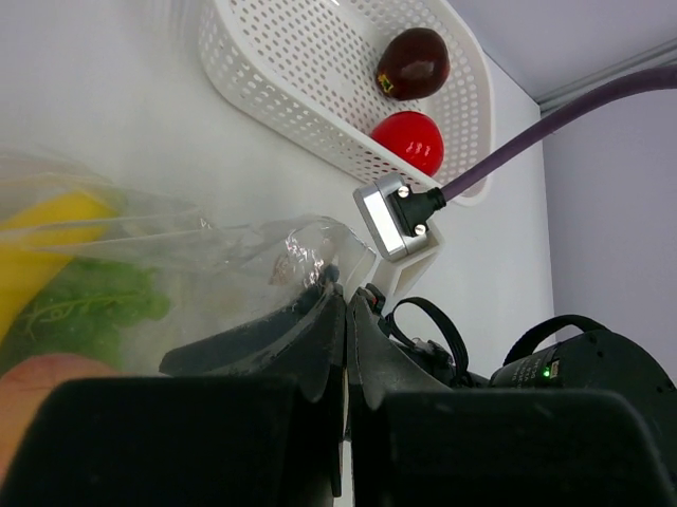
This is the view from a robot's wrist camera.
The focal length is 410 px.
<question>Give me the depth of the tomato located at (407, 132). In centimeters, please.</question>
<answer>Roughly 42.0 centimeters.</answer>
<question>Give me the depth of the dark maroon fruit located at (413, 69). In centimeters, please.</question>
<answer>Roughly 45.1 centimeters.</answer>
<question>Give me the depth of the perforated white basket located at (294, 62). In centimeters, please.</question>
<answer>Roughly 41.1 centimeters.</answer>
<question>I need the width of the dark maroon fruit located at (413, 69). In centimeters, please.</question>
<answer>Roughly 8.0 centimeters.</answer>
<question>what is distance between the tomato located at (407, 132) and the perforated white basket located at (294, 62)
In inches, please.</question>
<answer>Roughly 5.2 inches.</answer>
